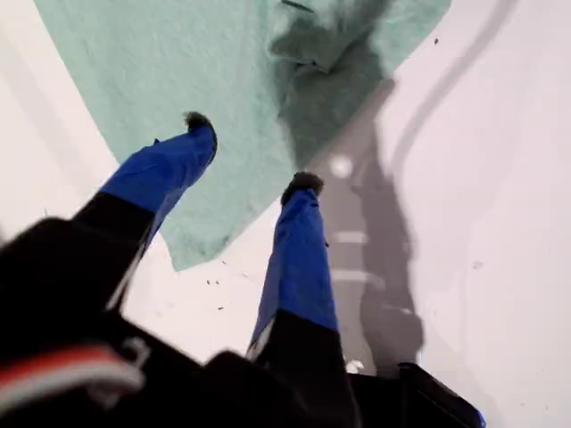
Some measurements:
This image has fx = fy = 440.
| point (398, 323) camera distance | 28.8 cm. |
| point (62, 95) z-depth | 33.3 cm. |
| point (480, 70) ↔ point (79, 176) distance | 30.4 cm. |
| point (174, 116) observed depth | 30.1 cm. |
